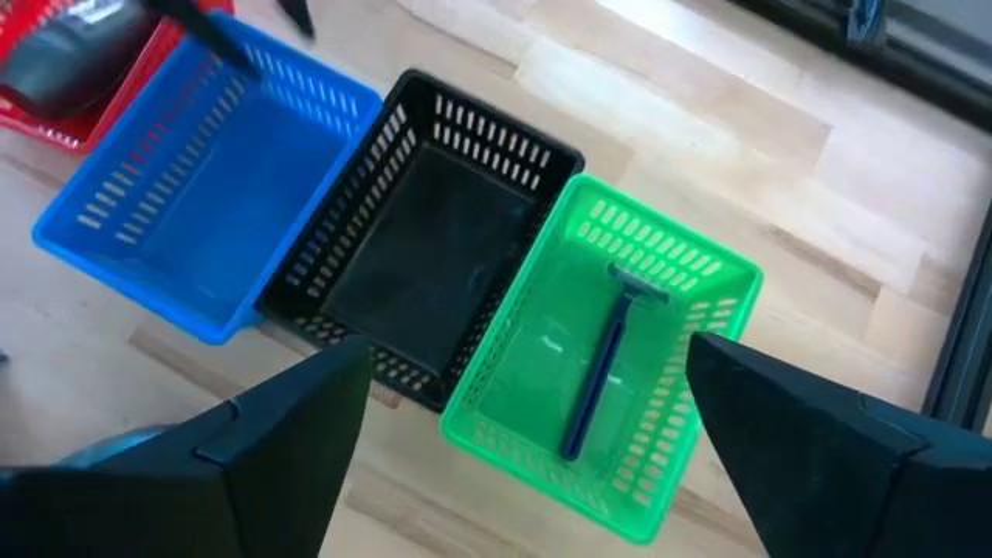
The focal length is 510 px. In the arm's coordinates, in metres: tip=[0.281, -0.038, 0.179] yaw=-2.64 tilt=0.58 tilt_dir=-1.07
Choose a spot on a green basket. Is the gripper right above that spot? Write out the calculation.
Green basket: at (507, 413)
Where the gripper would land: (512, 380)
Gap right in the picture ≈ -0.003 m
Gap up in the picture ≈ -0.019 m
Picture right, in the arm's axes = (cos(yaw), sin(yaw)) = (cos(-2.64), sin(-2.64)) = (-0.877, -0.481)
Picture up, in the arm's axes = (-sin(yaw), cos(yaw)) = (0.481, -0.877)
Move = gap right × picture right + gap up × picture up = -0.003 × (-0.877, -0.481) + (-0.019) × (0.481, -0.877) = (-0.007, 0.018) m
Goal = tip + move = (0.281, -0.038) + (-0.007, 0.018) = (0.274, -0.020) m
Length of the move = √((-0.007)² + 0.018²) = 0.019 m
Lined up (within 0.02 m)? 0.019 < 0.02, so yes
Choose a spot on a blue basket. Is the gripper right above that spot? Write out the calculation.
Blue basket: at (177, 216)
Where the gripper would land: (512, 380)
Gap right in the picture ≈ -0.204 m
Gap up in the picture ≈ 0.097 m
Picture right, in the arm's axes = (cos(yaw), sin(yaw)) = (cos(-2.64), sin(-2.64)) = (-0.877, -0.481)
Picture up, in the arm's axes = (-sin(yaw), cos(yaw)) = (0.481, -0.877)
Move = gap right × picture right + gap up × picture up = -0.204 × (-0.877, -0.481) + 0.097 × (0.481, -0.877) = (0.226, 0.013) m
Goal = tip + move = (0.281, -0.038) + (0.226, 0.013) = (0.507, -0.025) m
Length of the move = √(0.226² + 0.013²) = 0.226 m
Lined up (within 0.02 m)? 0.226 ≥ 0.02, so no
